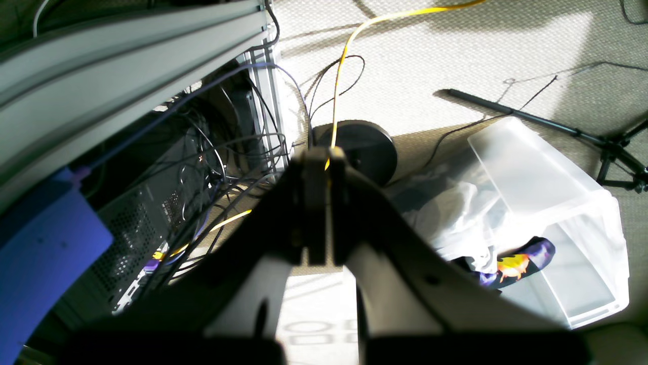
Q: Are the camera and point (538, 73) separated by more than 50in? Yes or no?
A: no
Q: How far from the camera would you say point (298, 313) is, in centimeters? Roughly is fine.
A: 125cm
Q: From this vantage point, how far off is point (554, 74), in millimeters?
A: 588mm
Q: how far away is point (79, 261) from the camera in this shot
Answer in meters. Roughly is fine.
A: 0.14m
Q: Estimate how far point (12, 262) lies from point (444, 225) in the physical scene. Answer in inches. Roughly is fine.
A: 24in
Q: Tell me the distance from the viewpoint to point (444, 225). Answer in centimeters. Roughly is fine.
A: 59cm
